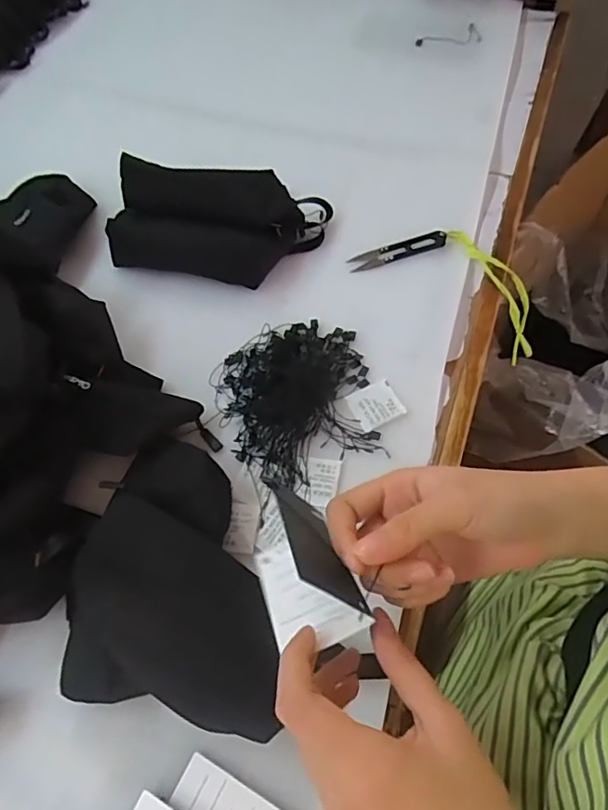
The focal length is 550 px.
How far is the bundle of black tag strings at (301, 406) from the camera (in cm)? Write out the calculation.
Opposite edges: (252, 338), (307, 485)
Actual size ~ 13.6 cm
Apparent size = sqrt((307 - 252)**2 + (485 - 338)**2) = 157 px
Depth = focal length * actual size / apparent size = 550 * 13.6 / 157 = 47.6 cm
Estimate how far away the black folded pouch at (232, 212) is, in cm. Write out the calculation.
Opposite edges: (121, 180), (333, 215)
Actual size ~ 21.5 cm
Apparent size = sqrt((333 - 121)**2 + (215 - 180)**2) = 215 px
Depth = focal length * actual size / apparent size = 550 * 21.5 / 215 = 55.0 cm
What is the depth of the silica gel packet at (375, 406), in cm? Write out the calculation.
Opposite edges: (352, 417), (395, 394)
Actual size ~ 4.3 cm
Apparent size = sqrt((395 - 352)**2 + (417 - 394)**2) = 49 px
Depth = focal length * actual size / apparent size = 550 * 4.3 / 49 = 48.3 cm
